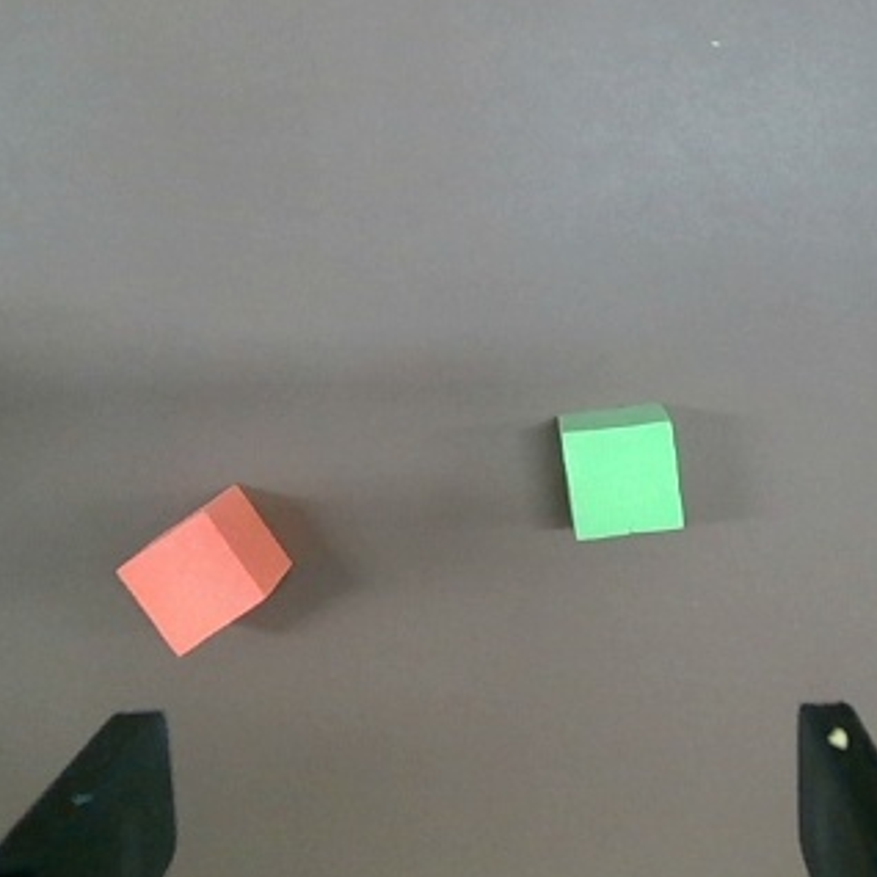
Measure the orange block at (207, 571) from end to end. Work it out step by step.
Real size ≈ 8.0 cm
Edge pixels: (148, 614), (270, 527)
Apparent size = √((270 - 148)² + (614 - 527)²) = 150 px
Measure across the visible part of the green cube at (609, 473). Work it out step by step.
Real size ≈ 5.8 cm
Edge pixels: (567, 479), (677, 465)
Apparent size = √((677 - 567)² + (479 - 465)²) = 111 px
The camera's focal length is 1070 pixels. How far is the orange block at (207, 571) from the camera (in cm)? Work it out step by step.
Depth = focal length × real size / apparent size = 1070 × 8.0 / 150 = 57.1 cm
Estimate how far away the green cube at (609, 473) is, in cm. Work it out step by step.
Depth = focal length × real size / apparent size = 1070 × 5.8 / 111 = 55.9 cm
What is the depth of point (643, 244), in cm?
61.2
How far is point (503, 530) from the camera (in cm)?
63.2
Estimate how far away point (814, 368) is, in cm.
61.9
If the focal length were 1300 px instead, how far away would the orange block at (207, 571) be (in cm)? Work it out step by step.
Depth = focal length × real size / apparent size = 1300 × 8.0 / 150 = 69.3 cm
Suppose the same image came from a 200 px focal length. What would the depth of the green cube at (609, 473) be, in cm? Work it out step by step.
Depth = focal length × real size / apparent size = 200 × 5.8 / 111 = 10.5 cm
